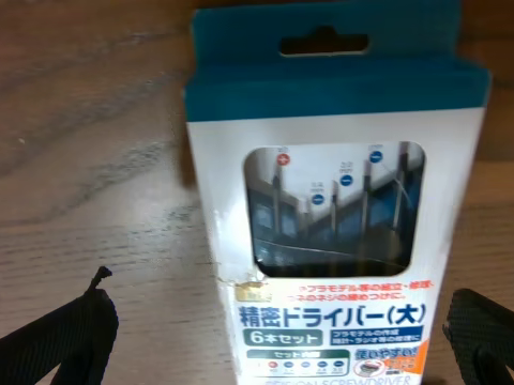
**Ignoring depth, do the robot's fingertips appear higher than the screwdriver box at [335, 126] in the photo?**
No.

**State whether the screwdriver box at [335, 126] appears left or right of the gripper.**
Right, no doubt.

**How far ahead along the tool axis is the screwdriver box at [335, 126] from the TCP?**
Approximately 0.015 meters.

